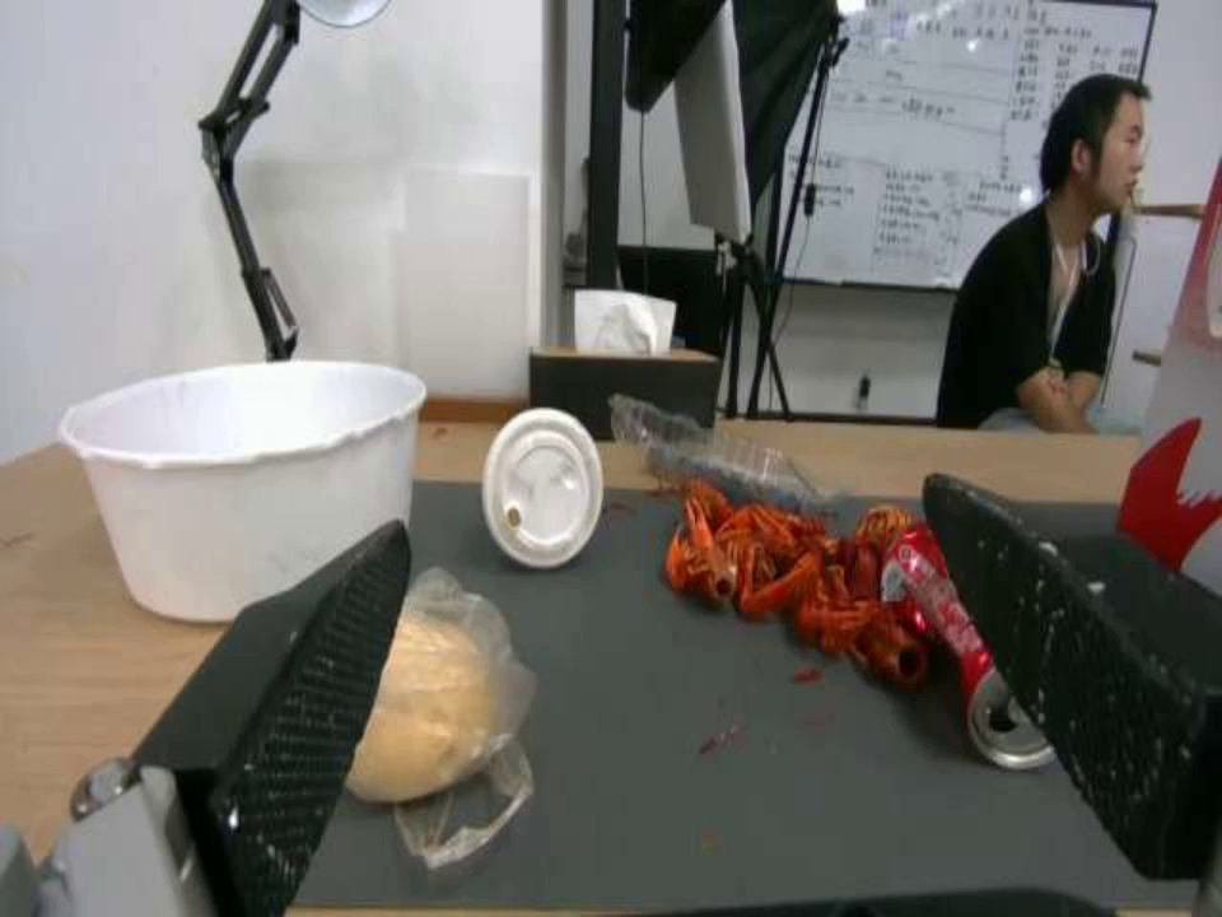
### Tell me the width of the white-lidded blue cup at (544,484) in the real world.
9.0 cm

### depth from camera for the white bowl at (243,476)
35.6 cm

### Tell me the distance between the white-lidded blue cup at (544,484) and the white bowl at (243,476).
19.1 cm

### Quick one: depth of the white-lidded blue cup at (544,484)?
45.4 cm

